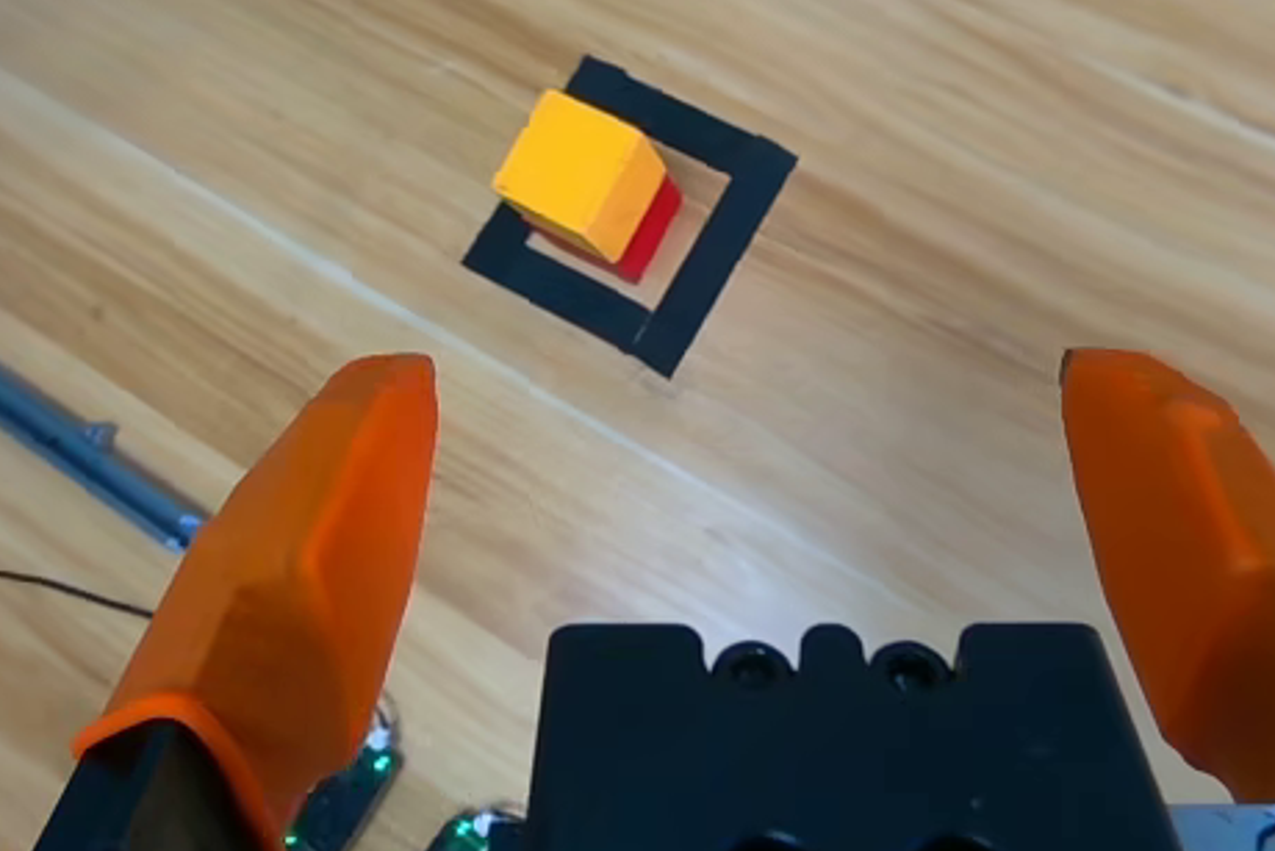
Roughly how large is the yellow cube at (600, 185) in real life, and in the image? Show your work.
Real size ≈ 5.0 cm
Edge pixels: (520, 139), (645, 211)
Apparent size = √((645 - 520)² + (211 - 139)²) = 144 px
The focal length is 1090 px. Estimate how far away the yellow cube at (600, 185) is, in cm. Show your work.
Distance = focal length · real size / apparent size = 1090 · 5.0 / 144 = 37.8 cm
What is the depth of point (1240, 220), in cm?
40.0
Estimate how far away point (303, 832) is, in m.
0.405
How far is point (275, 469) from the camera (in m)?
0.113
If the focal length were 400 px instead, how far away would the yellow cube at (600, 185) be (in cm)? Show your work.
Distance = focal length · real size / apparent size = 400 · 5.0 / 144 = 13.9 cm
